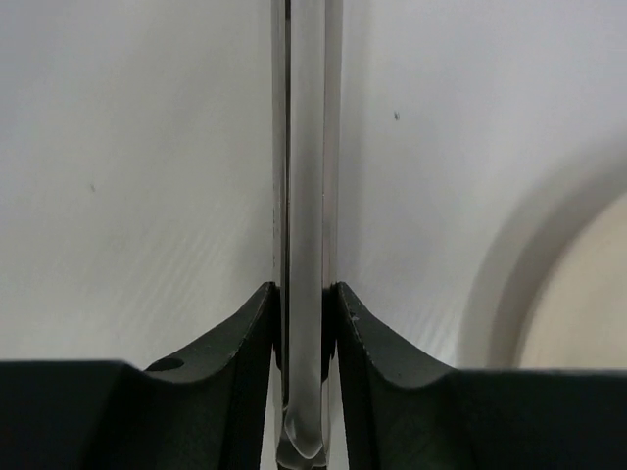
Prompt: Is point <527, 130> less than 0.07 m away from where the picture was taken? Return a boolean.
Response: false

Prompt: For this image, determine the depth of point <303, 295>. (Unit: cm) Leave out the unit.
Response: 12.7

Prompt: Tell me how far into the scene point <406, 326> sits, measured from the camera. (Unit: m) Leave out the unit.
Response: 0.153

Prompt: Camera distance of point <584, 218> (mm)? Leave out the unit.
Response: 153

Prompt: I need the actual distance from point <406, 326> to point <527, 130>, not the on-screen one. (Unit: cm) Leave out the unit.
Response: 9.3

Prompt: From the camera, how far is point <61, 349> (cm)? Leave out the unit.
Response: 15.3

